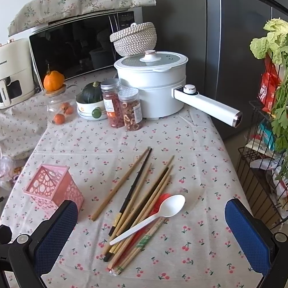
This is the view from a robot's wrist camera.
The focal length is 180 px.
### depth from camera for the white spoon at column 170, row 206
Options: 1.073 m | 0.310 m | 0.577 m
0.310 m

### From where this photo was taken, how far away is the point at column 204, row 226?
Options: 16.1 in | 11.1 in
11.1 in

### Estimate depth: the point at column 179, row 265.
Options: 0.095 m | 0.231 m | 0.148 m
0.231 m

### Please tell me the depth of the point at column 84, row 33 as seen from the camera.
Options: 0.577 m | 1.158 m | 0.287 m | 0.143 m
0.577 m

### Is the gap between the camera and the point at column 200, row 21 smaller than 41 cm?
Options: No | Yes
No

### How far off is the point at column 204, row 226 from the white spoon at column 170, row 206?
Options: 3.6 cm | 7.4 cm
7.4 cm

